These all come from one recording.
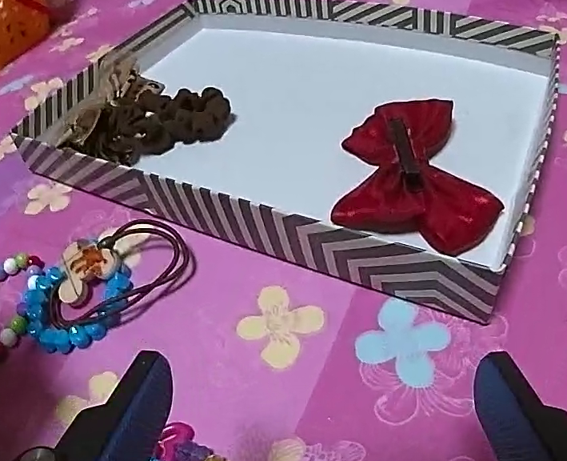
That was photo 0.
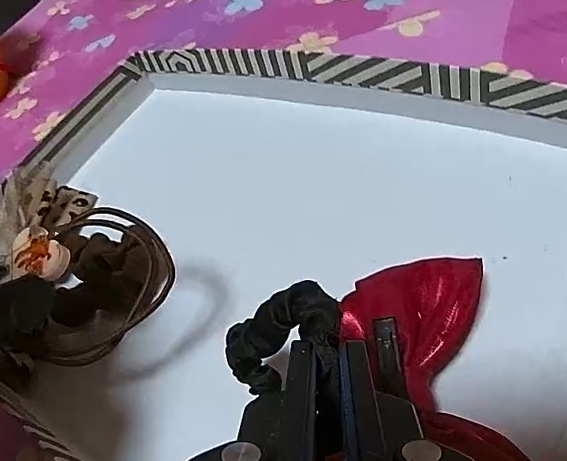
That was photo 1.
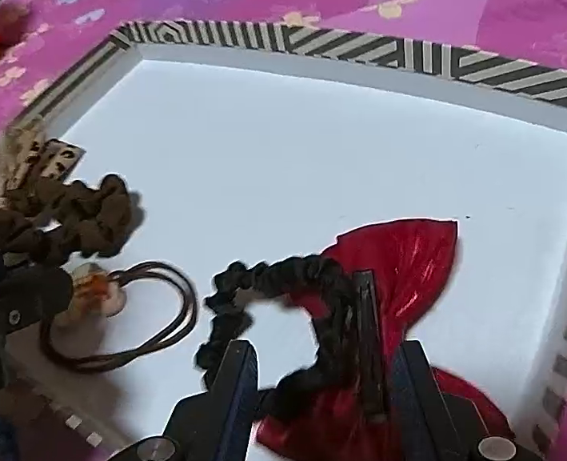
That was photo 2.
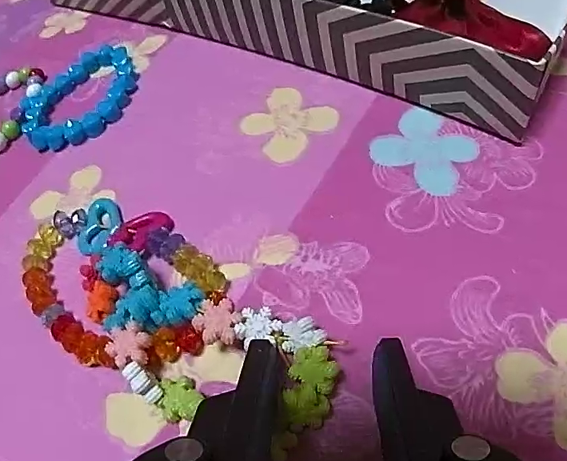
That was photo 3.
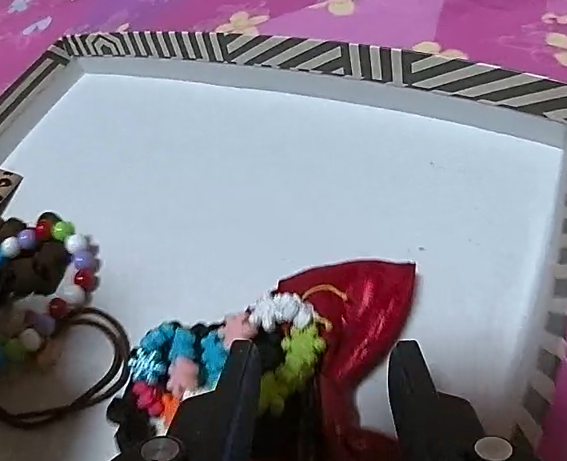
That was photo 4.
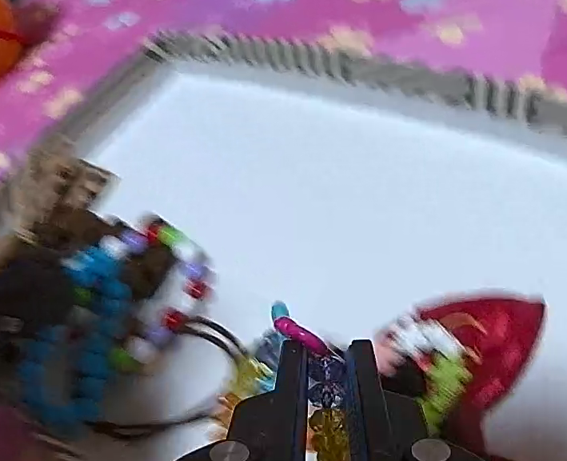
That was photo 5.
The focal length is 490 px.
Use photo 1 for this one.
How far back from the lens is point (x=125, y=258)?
about 0.225 m
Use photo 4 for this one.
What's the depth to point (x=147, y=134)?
about 0.267 m
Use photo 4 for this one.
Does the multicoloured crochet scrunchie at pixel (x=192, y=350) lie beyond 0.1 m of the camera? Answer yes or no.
yes
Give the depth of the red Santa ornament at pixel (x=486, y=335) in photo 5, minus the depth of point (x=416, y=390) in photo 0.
-0.027 m
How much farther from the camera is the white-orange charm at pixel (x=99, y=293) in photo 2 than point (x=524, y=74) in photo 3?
0.075 m
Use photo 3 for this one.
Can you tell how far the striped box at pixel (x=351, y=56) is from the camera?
about 0.182 m
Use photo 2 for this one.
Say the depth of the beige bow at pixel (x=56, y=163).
about 0.283 m
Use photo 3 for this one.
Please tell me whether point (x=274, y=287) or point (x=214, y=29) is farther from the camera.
point (x=214, y=29)
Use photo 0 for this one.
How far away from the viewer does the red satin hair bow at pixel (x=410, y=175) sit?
about 0.232 m
